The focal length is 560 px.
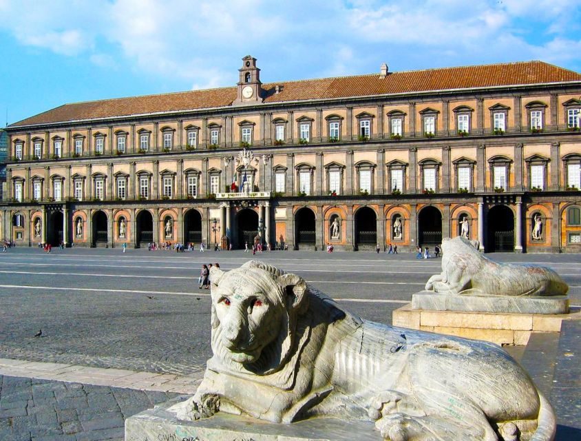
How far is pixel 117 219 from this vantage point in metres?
58.9

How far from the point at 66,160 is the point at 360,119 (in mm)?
32472

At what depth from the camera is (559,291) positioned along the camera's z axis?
28.6ft

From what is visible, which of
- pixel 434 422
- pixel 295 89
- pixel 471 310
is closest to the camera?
pixel 434 422

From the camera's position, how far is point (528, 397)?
9.80 feet

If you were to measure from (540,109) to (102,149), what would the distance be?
42785 mm

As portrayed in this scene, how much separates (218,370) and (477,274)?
20.3ft

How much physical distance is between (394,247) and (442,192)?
6.25m

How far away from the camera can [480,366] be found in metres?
3.06

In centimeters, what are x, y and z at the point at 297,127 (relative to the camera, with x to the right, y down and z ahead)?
(61, -869, 5303)

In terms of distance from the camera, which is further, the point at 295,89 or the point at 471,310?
the point at 295,89

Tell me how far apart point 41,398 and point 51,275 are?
2024cm

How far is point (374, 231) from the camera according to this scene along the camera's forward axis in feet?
174

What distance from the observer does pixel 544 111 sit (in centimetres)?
4650

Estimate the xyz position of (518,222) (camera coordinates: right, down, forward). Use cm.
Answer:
(1853, 20, 4588)

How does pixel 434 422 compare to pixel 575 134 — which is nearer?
pixel 434 422

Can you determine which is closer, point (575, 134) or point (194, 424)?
point (194, 424)

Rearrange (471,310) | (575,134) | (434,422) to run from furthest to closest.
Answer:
(575,134)
(471,310)
(434,422)

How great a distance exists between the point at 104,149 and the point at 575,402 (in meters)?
60.8

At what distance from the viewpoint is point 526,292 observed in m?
8.38

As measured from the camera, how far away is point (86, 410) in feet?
18.6

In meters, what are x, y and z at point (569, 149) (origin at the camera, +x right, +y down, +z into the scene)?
(22.62, -5.72, 45.78)

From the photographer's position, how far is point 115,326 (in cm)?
1140
